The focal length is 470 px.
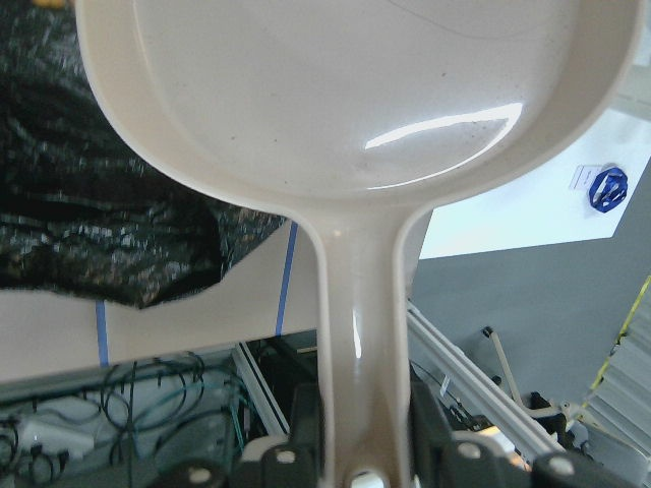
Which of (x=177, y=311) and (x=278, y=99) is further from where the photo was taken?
(x=177, y=311)

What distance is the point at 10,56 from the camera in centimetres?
40.5

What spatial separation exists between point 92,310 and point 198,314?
12.1cm

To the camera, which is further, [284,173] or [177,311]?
[177,311]

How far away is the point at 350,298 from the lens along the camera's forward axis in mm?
166

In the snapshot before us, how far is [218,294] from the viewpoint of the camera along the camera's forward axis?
0.596m

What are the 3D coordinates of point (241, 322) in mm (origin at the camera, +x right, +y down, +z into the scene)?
(-114, 104, 625)

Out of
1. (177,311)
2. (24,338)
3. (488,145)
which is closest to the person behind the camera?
(488,145)

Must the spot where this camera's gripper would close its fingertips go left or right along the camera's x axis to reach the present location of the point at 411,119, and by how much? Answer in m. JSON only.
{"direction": "right", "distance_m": 0.029}

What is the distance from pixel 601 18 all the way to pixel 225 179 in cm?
17.8

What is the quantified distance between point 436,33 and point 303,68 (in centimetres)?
6.7

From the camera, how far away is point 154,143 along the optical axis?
0.635ft

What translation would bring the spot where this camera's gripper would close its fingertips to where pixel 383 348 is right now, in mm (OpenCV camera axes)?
(7, -22, 1)

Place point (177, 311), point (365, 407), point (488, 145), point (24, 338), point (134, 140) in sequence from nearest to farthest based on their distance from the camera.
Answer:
point (365, 407), point (134, 140), point (488, 145), point (24, 338), point (177, 311)

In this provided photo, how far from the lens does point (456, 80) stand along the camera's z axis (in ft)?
0.757

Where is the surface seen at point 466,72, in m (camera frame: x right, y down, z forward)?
(0.067, -0.083, 0.230)

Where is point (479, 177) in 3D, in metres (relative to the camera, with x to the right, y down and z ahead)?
(0.062, -0.027, 0.194)

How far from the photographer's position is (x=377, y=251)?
170 millimetres

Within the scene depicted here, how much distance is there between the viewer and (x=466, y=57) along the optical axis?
230 millimetres

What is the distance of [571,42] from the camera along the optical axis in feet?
0.703

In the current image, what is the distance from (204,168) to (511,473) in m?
0.164

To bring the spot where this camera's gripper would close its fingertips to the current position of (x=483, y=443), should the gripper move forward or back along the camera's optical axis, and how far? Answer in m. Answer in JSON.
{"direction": "back", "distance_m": 0.042}

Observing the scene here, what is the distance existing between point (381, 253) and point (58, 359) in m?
0.498

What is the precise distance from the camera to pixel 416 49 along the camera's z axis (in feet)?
0.760

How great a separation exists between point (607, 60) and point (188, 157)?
7.22 inches

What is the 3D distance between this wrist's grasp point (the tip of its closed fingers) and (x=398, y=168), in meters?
0.119

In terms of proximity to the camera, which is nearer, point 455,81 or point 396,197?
point 396,197
